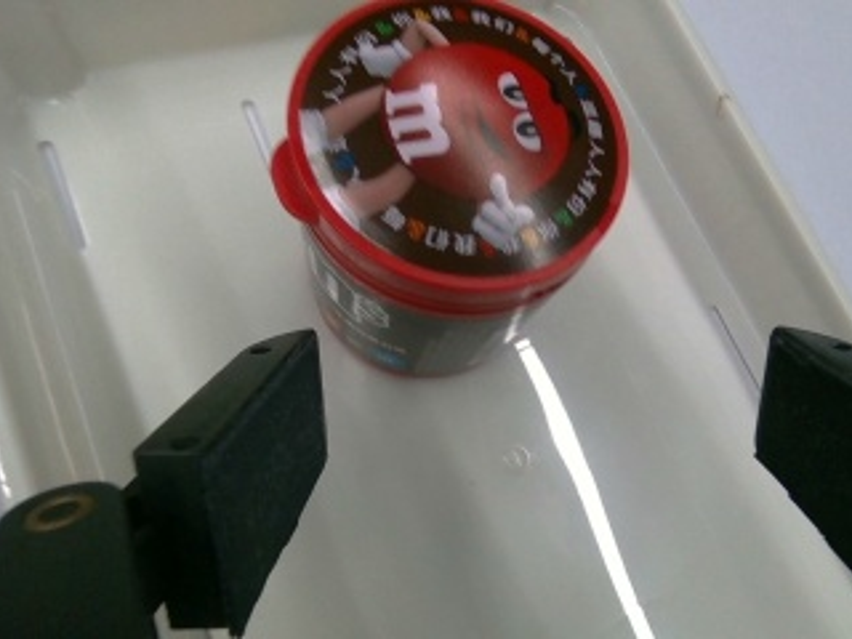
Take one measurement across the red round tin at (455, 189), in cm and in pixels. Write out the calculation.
Physical span ≈ 6.3 cm
Edges: (310, 50), (556, 286)
Span in the image = sqrt((556 - 310)^2 + (286 - 50)^2) = 341 px
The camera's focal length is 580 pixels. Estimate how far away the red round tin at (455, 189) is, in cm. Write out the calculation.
Distance = focal length * physical span / span in the image = 580 * 6.3 / 341 = 10.7 cm
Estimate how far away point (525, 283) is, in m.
0.102
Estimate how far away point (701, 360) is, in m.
0.198
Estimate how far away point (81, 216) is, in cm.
15.8
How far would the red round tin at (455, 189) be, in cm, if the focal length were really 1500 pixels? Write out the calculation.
Distance = focal length * physical span / span in the image = 1500 * 6.3 / 341 = 27.7 cm
